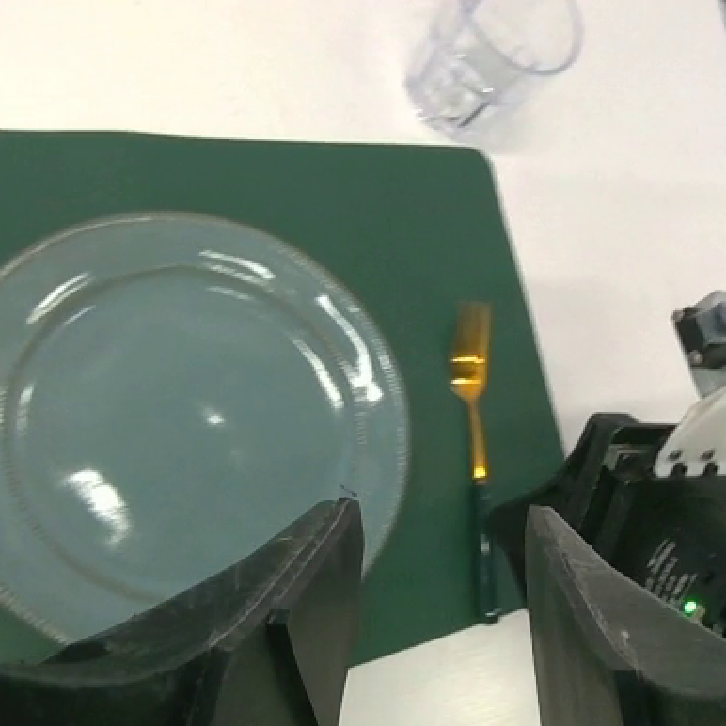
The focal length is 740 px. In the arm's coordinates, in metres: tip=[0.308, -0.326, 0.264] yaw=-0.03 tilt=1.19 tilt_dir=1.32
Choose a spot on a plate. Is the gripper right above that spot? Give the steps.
Plate: pixel (166, 422)
Going straight down, the gripper lands at: (213, 571)
Gap right in the image ≈ -0.030 m
Gap up in the image ≈ 0.070 m
Image right, in the arm's axes = (cos(yaw), sin(yaw)) = (cos(-0.03), sin(-0.03)) = (1.000, -0.030)
Image up, in the arm's axes = (-sin(yaw), cos(yaw)) = (0.030, 1.000)
Move = gap right × image right + gap up × image up = -0.030 × (1.000, -0.030) + 0.070 × (0.030, 1.000) = (-0.028, 0.071) m
Target = tip + move = (0.308, -0.326) + (-0.028, 0.071) = (0.280, -0.255) m
Distance to move = √((-0.028)² + 0.071²) = 0.076 m
Lined up (within 0.02 m)? 0.076 ≥ 0.02, so no
